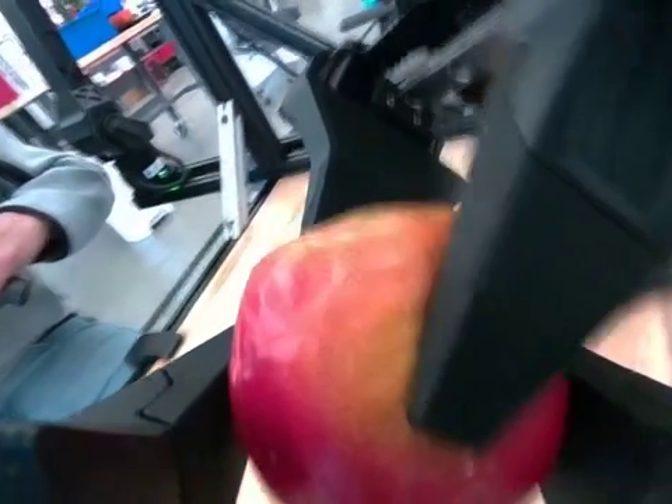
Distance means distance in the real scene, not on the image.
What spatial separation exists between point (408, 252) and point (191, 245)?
2.53 m

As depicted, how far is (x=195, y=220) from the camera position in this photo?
2694 mm

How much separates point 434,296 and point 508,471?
29 mm

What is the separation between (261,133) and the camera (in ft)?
1.74

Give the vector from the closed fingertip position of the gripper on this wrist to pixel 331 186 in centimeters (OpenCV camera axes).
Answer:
(-1.2, -3.6, 1.2)

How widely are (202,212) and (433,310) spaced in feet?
9.19

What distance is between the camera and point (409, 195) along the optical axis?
13.2cm

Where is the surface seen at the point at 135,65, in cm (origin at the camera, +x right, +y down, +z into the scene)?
(-169.2, -157.5, 383.2)

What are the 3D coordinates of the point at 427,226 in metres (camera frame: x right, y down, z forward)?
(0.014, -0.004, 0.072)

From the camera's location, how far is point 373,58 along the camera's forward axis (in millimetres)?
131

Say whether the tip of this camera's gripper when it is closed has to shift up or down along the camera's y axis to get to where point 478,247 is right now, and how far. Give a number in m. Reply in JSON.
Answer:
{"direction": "up", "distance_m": 0.020}

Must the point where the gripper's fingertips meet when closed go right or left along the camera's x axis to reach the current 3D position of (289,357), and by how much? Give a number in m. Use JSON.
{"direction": "left", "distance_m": 0.018}

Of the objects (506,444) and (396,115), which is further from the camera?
(396,115)

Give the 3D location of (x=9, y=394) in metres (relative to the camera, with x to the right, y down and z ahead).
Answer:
(-0.407, 0.177, 0.564)

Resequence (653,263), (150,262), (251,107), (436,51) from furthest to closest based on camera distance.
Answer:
(150,262), (251,107), (436,51), (653,263)

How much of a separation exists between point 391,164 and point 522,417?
0.270 ft

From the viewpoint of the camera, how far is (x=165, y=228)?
9.189 ft

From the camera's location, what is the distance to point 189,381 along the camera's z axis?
0.07 metres

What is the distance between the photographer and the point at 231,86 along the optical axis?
495mm

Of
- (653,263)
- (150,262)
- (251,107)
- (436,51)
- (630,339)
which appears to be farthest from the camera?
(150,262)

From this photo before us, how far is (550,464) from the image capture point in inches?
2.85

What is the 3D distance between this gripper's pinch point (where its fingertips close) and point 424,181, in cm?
5.1

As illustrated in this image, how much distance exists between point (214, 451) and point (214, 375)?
0.49 inches

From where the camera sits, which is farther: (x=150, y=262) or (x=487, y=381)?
(x=150, y=262)

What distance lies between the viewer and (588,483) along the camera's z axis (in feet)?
0.23
